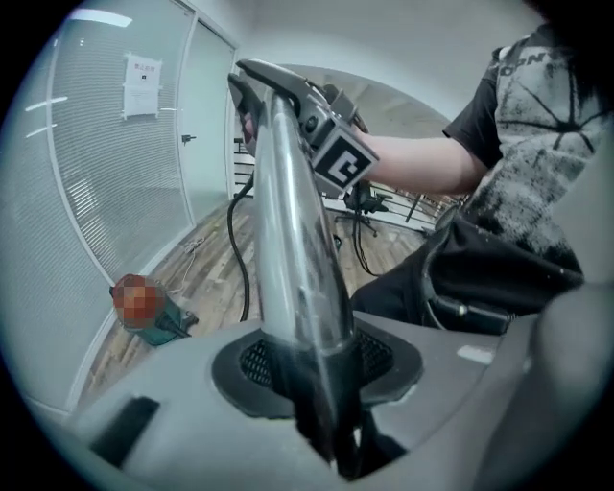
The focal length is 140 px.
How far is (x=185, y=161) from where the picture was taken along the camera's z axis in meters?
1.14

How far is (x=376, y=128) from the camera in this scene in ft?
14.29

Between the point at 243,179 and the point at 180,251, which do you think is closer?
the point at 180,251

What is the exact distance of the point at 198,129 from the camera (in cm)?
113.7

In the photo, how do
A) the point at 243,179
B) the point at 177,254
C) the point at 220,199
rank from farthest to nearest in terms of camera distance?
the point at 243,179 > the point at 220,199 > the point at 177,254

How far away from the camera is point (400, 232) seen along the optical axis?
96.03 inches

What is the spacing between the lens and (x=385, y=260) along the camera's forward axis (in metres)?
1.68

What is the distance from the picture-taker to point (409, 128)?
166.07 inches

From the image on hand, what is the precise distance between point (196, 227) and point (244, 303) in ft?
4.10

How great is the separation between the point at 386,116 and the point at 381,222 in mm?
4712

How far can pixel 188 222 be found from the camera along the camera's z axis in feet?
4.57

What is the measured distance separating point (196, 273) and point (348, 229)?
1929mm

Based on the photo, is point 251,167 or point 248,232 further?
point 251,167

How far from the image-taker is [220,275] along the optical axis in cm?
109.4

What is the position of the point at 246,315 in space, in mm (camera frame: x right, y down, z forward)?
(-457, 507, 895)

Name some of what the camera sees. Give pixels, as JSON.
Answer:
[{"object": "tube", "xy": [287, 240]}]

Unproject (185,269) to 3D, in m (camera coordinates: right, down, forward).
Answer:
(-1.116, 0.244, 1.032)

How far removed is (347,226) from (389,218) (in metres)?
1.16
